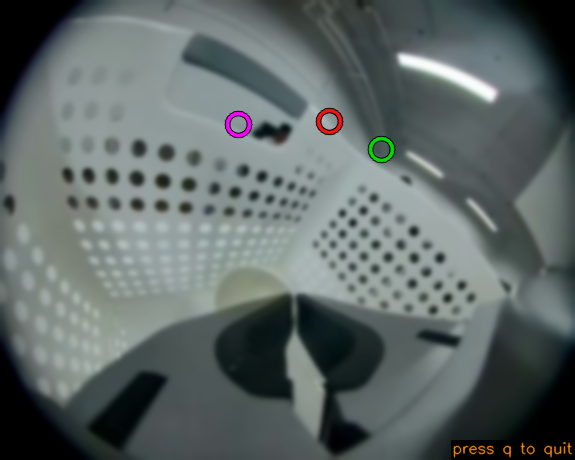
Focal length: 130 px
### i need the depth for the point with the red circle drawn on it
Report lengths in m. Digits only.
2.4

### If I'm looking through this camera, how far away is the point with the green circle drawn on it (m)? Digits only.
3.7

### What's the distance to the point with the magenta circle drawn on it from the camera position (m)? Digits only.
1.6

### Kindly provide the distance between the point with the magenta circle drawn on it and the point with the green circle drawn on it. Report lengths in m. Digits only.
4.6

